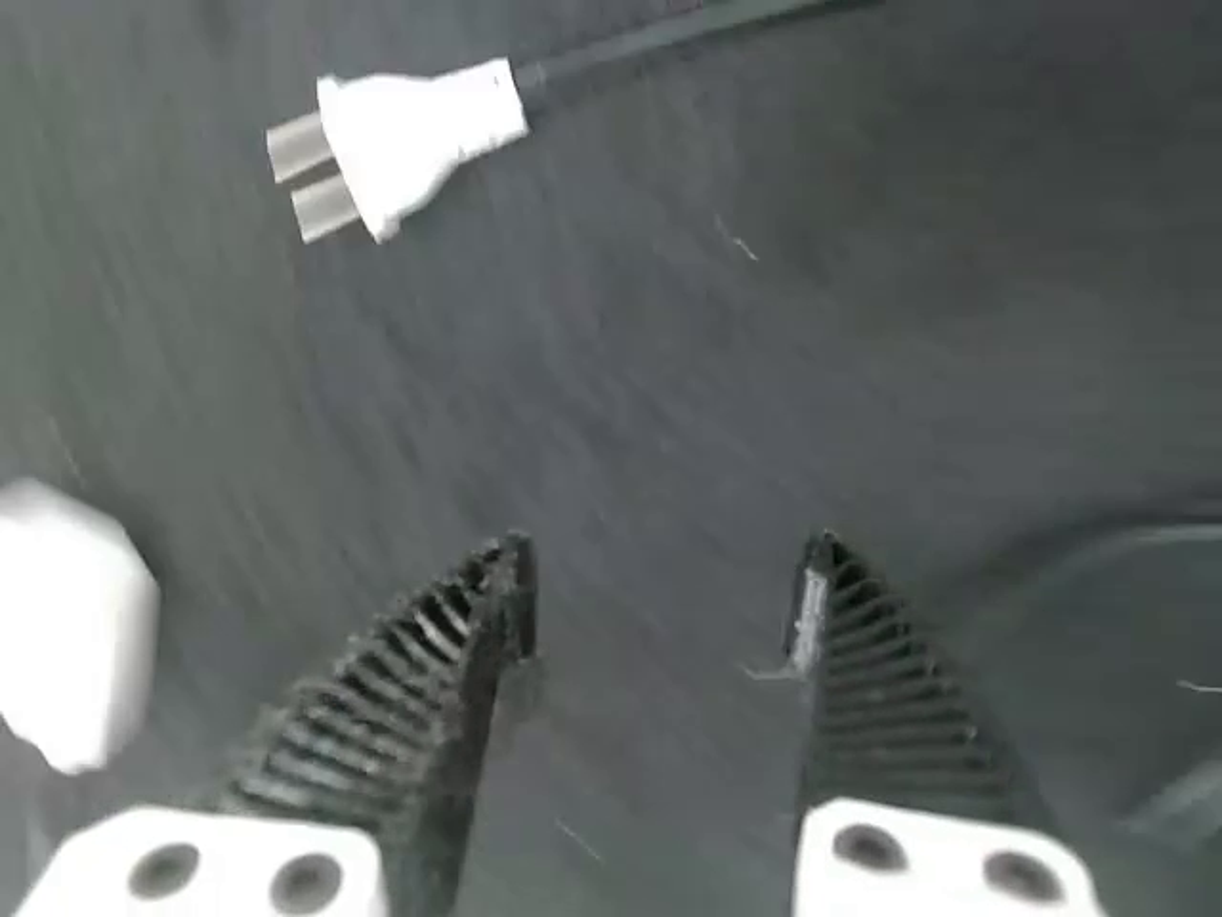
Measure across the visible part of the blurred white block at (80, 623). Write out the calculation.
Real size ≈ 7.1 cm
Edge pixels: (80, 503), (80, 772)
Size in the image = 772 − 503 = 269 px
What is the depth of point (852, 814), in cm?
7.7
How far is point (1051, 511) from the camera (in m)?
0.18
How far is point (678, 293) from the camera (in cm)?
18.2
